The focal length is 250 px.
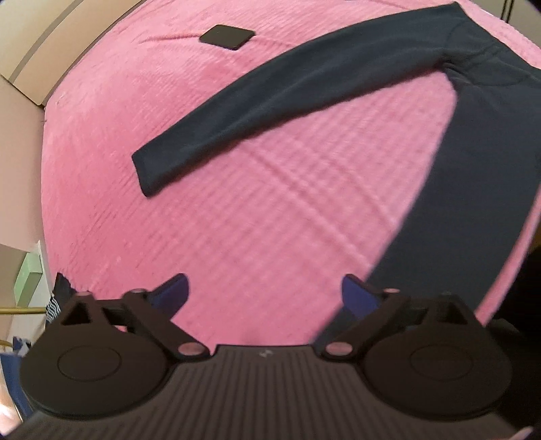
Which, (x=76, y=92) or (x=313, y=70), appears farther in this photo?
(x=76, y=92)

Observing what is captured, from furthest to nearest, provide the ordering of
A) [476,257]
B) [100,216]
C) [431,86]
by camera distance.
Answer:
[100,216], [431,86], [476,257]

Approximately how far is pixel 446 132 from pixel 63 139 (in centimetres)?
107.5

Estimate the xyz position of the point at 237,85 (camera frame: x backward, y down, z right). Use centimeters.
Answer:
(-38.9, -22.4, -5.1)

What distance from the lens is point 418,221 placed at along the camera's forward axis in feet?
0.847

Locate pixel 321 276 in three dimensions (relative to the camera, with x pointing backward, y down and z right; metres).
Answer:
(-0.297, 0.074, 0.065)

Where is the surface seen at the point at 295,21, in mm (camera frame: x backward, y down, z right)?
(-460, -458, 64)

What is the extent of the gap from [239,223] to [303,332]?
0.170 metres

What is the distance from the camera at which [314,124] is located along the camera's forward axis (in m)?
0.361

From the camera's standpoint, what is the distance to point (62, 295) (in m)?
0.392

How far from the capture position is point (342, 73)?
352 millimetres

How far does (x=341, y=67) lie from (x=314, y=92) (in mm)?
69

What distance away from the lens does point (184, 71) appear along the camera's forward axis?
50.9cm

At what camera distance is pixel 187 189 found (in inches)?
15.58

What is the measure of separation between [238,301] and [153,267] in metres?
0.161

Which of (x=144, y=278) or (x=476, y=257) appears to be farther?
(x=144, y=278)

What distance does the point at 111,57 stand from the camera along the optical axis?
746 millimetres

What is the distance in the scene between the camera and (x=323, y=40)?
359 millimetres

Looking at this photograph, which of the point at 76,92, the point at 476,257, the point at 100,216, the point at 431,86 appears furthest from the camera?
the point at 76,92

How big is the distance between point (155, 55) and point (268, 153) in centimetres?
56.9

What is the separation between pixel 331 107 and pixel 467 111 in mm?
220

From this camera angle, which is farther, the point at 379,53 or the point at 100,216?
the point at 100,216

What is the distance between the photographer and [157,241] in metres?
0.385
